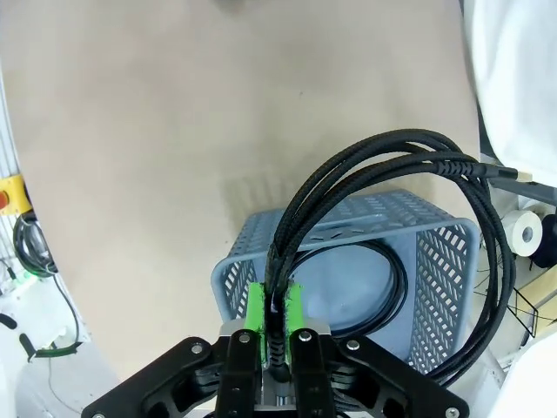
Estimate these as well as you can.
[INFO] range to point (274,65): 29.6 centimeters
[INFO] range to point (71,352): 59.6 centimeters
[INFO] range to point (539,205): 117.9 centimeters
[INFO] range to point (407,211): 26.6 centimeters
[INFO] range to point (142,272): 38.6 centimeters
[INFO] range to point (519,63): 22.6 centimeters
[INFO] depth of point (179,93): 30.7 centimeters
